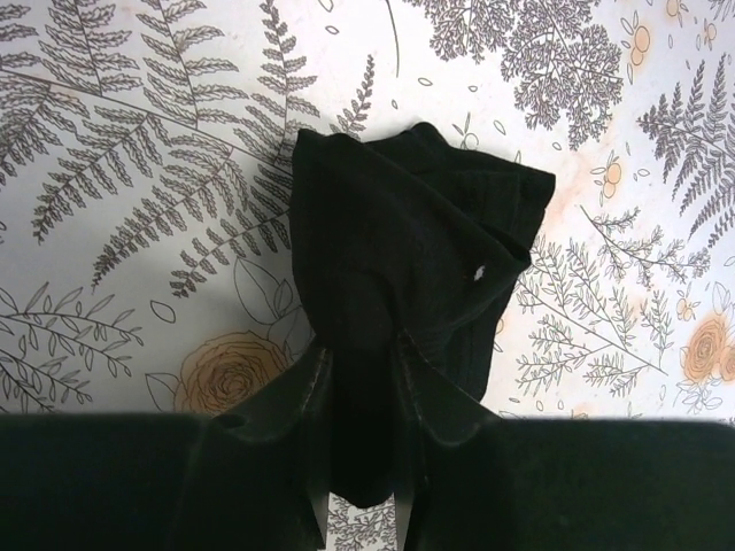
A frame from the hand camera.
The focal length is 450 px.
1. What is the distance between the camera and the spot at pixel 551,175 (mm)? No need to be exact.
170 millimeters
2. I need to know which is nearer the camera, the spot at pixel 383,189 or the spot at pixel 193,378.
The spot at pixel 383,189
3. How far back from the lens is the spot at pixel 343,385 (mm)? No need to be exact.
124 millimeters
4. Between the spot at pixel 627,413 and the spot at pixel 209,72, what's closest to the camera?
The spot at pixel 209,72
